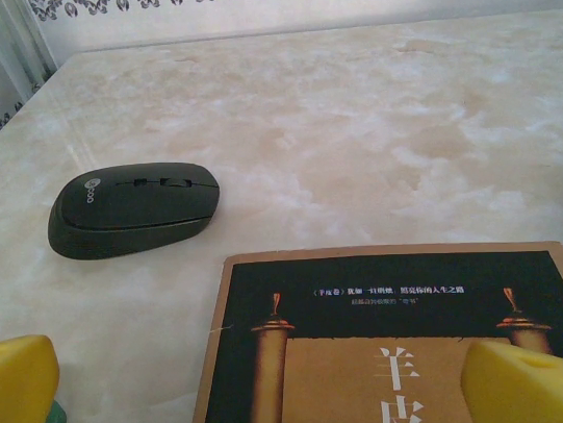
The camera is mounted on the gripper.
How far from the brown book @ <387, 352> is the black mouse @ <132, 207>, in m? 0.143 metres
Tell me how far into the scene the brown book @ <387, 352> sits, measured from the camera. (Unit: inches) 5.9 inches
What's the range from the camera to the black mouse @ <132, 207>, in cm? 21.8 centimetres
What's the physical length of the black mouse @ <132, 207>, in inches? 3.7 inches
